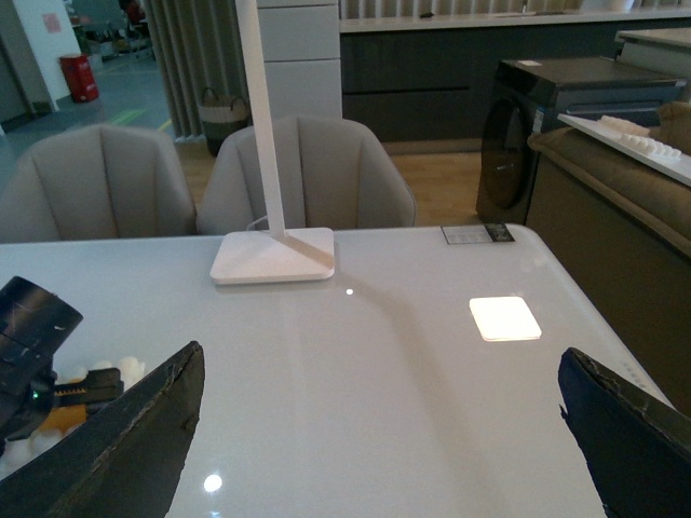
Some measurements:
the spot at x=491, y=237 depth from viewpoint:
34 inches
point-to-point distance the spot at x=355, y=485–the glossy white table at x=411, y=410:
5 inches
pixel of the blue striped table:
No blue striped table in view
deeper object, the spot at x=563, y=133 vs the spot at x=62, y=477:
The spot at x=563, y=133
